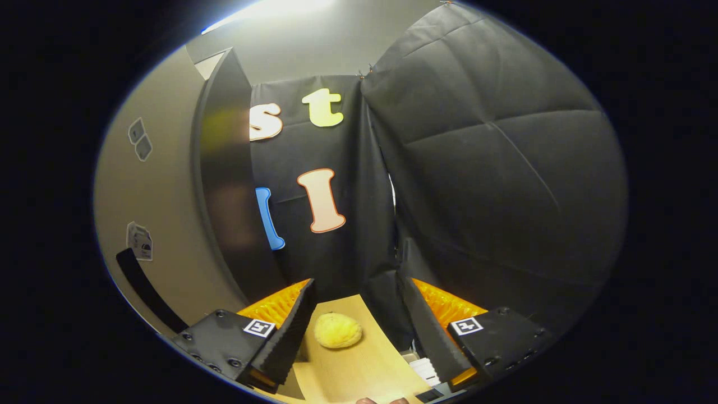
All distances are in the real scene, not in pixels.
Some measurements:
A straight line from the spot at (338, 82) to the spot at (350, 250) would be 1061 millimeters long.
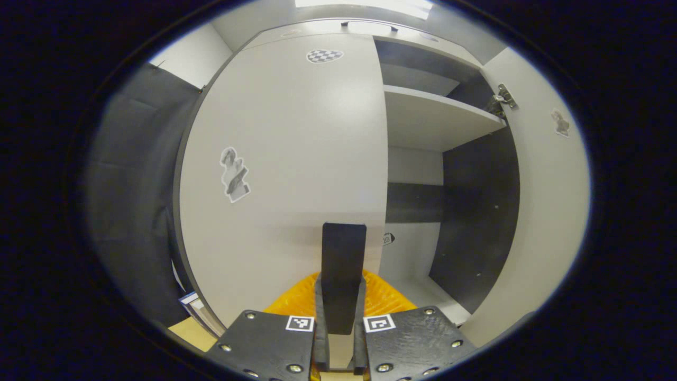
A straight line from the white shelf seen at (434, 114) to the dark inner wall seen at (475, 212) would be 244 millimeters long.
